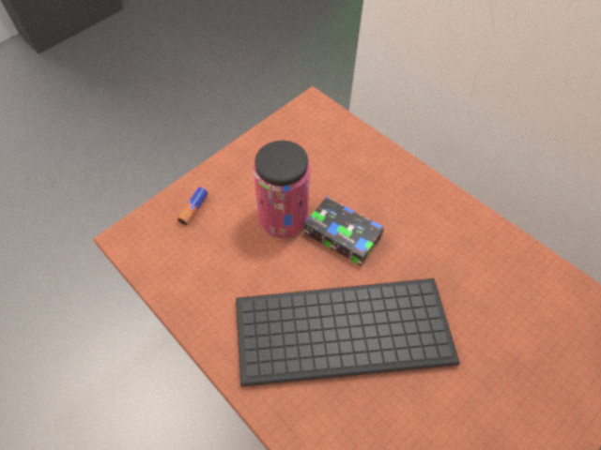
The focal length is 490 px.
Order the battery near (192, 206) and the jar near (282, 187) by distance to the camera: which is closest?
The jar

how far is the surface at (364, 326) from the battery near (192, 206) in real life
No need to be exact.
~340 millimeters

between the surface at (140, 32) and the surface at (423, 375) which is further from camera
The surface at (140, 32)

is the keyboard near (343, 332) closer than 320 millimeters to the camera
No

